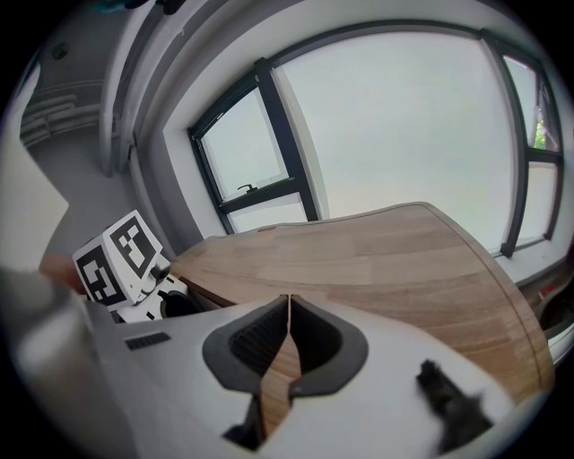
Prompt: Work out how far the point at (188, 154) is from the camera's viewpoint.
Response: Roughly 100.8 cm.

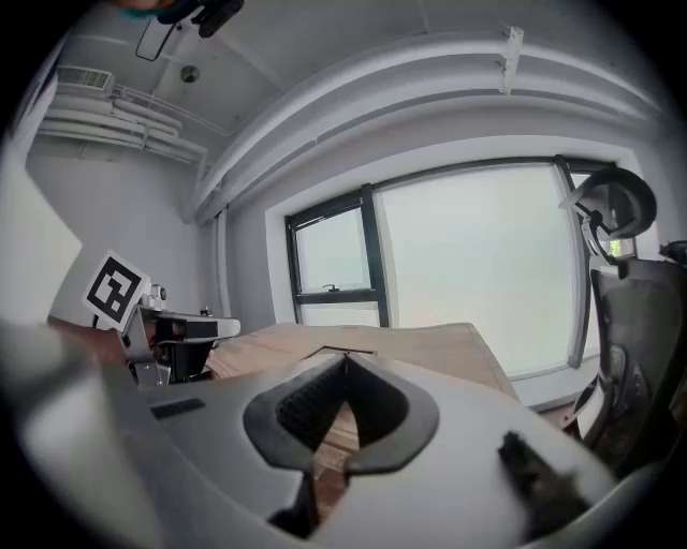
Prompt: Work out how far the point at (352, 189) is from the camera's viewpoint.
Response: Roughly 130.5 cm.

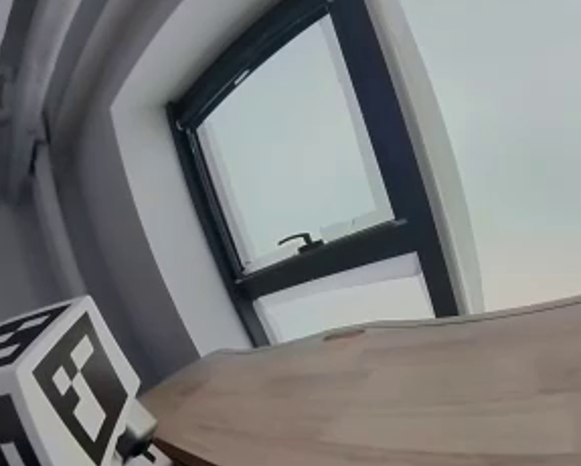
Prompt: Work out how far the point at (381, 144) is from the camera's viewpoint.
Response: Roughly 85.8 cm.

